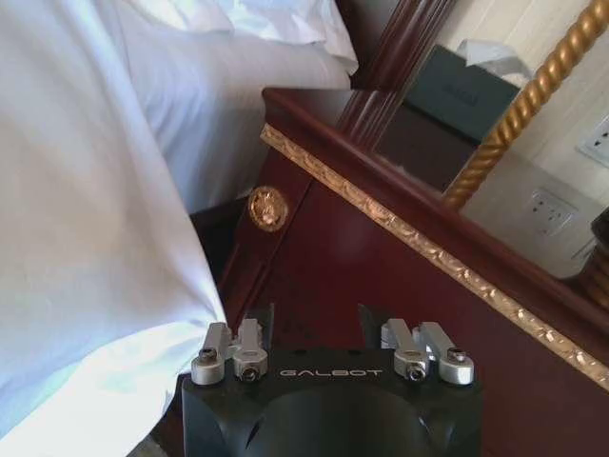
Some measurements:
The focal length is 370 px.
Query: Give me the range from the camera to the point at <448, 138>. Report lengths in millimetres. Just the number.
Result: 529
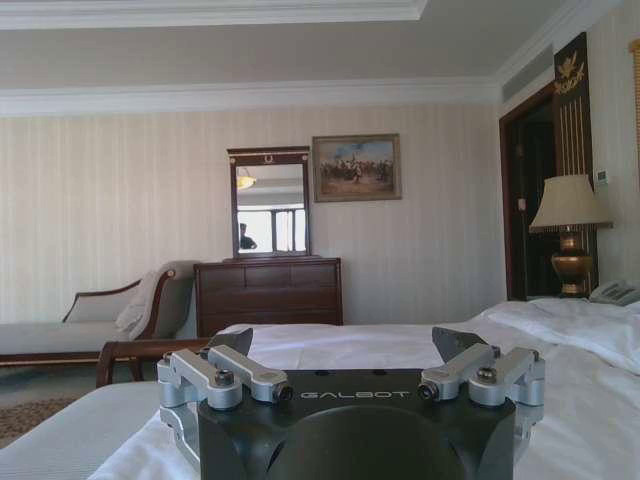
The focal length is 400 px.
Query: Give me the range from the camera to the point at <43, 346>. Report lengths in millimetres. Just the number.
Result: 2819
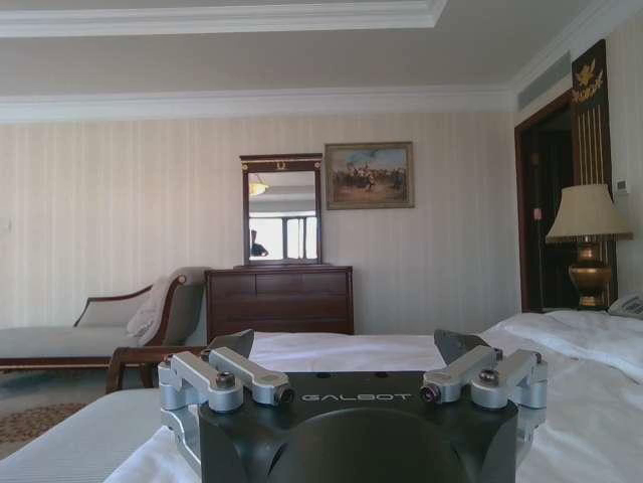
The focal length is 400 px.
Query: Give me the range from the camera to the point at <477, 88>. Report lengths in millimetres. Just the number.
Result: 3595
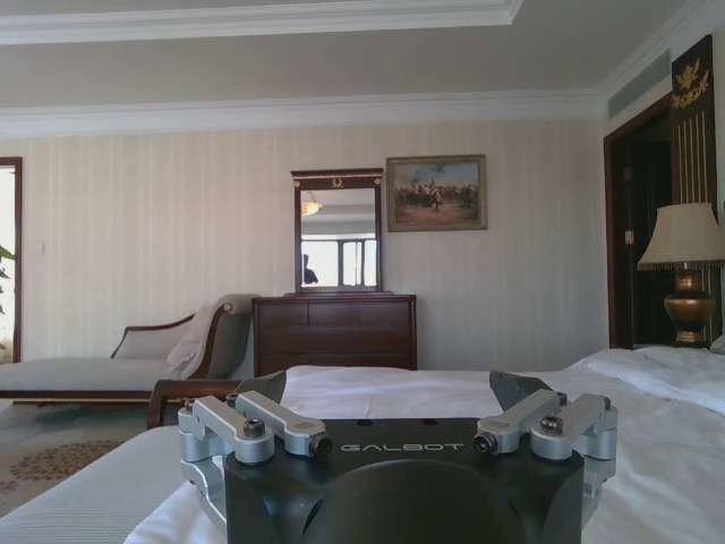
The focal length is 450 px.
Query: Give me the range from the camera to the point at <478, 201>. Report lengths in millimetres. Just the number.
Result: 3565
